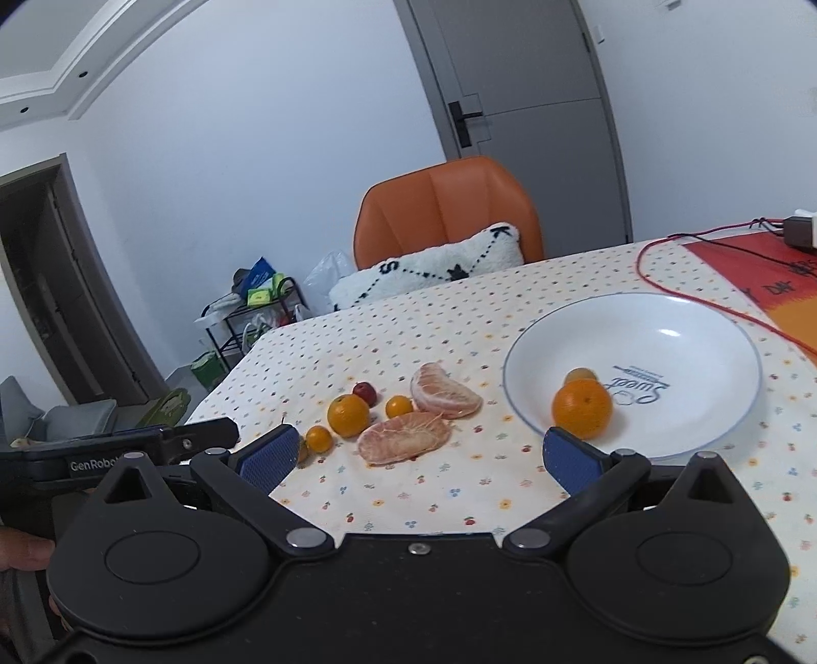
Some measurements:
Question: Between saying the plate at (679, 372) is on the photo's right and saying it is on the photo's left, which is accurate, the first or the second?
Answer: the first

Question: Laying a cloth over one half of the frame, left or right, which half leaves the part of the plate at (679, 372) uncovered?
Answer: left

